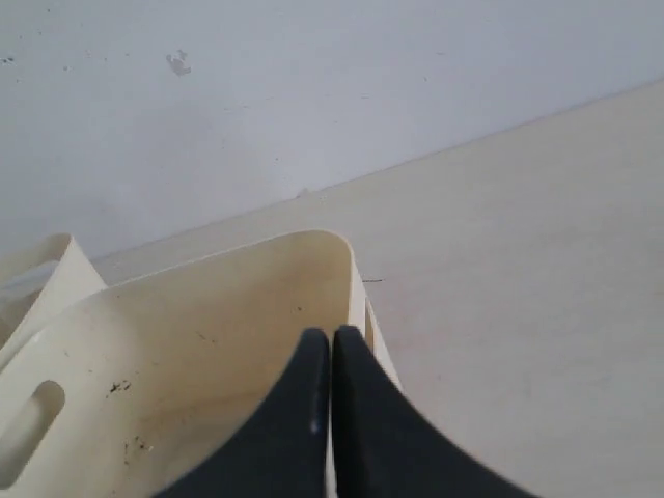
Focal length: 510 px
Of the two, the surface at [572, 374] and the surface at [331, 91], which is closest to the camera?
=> the surface at [572, 374]
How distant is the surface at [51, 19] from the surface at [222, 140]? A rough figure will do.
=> 231 millimeters
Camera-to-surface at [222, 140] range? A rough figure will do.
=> 674 millimeters
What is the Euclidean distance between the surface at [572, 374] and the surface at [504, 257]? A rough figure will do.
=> 136 millimeters
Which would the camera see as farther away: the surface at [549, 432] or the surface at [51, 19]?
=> the surface at [51, 19]
